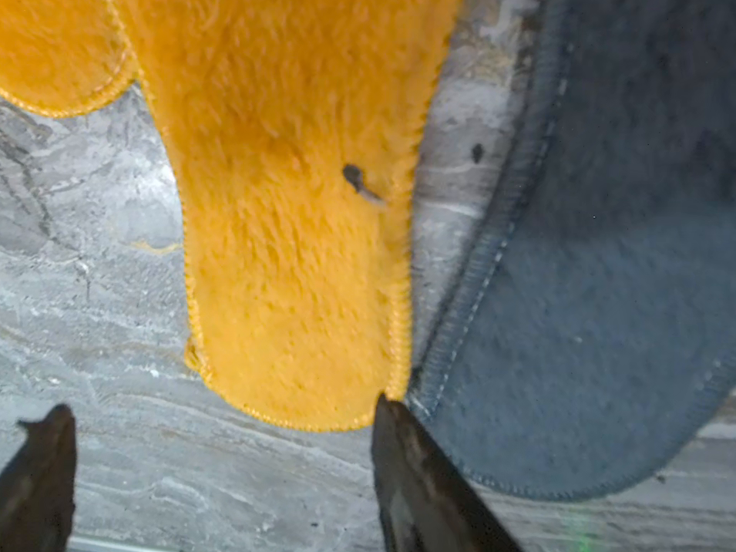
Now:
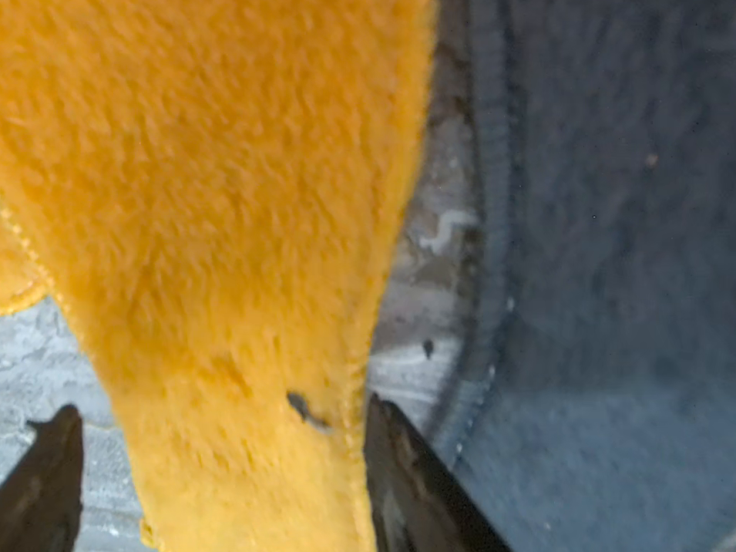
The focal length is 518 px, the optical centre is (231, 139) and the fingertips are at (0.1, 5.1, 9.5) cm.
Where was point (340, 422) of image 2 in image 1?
[391, 197]
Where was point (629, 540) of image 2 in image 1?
[659, 355]
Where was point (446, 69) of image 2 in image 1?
out of view
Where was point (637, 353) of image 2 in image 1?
[684, 121]
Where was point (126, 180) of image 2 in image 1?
out of view
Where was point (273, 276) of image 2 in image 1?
[343, 37]
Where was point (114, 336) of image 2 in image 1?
[191, 98]
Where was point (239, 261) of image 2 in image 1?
[312, 23]
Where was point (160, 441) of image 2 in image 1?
[221, 218]
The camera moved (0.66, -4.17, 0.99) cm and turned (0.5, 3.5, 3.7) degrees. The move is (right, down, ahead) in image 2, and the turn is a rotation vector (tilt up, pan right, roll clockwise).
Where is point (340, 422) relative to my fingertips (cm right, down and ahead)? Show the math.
In image 1: (391, 197)
Lens distortion: small
With the camera's turn undone = (391, 197) rotated by (-0.5, -3.5, -3.7) degrees = (361, 191)
Disparity in y = 191 − 422 = -231 px
Pixels from centre = 191 − 139 = 52 px
Depth = (focal length × move down − pixels from centre × move ahead) ÷ disparity = (518 × (-4.17) − 52 × 0.99) ÷ (-231) = (-2160.06 − 51.48) ÷ (-231) = -2211.54 ÷ (-231) = 9.6 cm
Right of the camera ≈ 2.0 cm
Down from the camera ≈ 4.9 cm
From the fingertips = (right, down, depth) − fingertips = (2.0, 4.9, 9.6) − (0.1, 5.1, 9.5) = (1.9, -0.2, 0.1) cm
Between the fingers? yes
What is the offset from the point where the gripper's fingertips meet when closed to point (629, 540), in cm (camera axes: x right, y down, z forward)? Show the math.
In image 1: (659, 355)
Lens distortion: small
With the camera's turn undone = (659, 355) rotated by (-0.5, -3.5, -3.7) degrees = (622, 324)
Disparity in y = 324 − 540 = -216 px
Pixels from centre = 324 − 139 = 185 px
Depth = (focal length × move down − pixels from centre × move ahead) ÷ disparity = (518 × (-4.17) − 185 × 0.99) ÷ (-216) = (-2160.06 − 183.15) ÷ (-216) = -2343.21 ÷ (-216) = 10.8 cm
Right of the camera ≈ 8.4 cm
Down from the camera ≈ 7.8 cm
From the fingertips = (right, down, depth) − fingertips = (8.4, 7.8, 10.8) − (0.1, 5.1, 9.5) = (8.3, 2.7, 1.3) cm
Between the fingers? no
